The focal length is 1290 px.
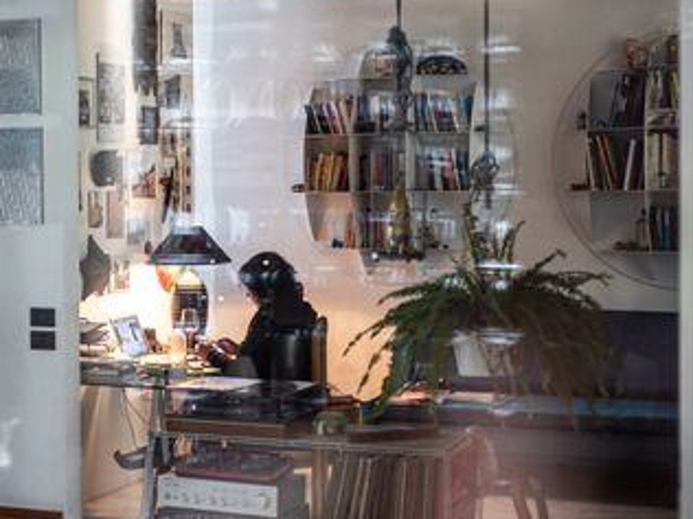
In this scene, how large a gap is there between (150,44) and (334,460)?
1190 millimetres

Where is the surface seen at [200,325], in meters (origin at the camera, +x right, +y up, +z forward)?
(-0.34, -0.15, 2.95)

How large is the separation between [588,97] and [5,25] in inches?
72.8

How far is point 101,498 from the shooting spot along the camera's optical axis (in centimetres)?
363

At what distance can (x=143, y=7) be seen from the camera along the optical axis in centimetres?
340

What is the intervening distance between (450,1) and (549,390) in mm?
847

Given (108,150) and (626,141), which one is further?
(108,150)

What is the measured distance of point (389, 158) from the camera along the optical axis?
275cm

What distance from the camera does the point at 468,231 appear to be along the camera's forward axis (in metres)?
2.73

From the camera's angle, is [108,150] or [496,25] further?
[108,150]

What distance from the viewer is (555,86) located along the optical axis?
264cm

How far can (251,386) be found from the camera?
2.88 m

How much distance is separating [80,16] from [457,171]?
62.6 inches

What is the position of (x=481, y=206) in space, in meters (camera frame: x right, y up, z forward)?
(0.28, 0.11, 2.71)

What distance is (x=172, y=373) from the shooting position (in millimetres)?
3060

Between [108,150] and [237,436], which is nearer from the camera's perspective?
[237,436]

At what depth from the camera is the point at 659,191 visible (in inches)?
101

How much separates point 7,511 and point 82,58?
1361 millimetres

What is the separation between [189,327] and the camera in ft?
9.75

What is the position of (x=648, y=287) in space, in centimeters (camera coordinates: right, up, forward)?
(59, -5, 261)

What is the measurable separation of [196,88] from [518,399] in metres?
1.01
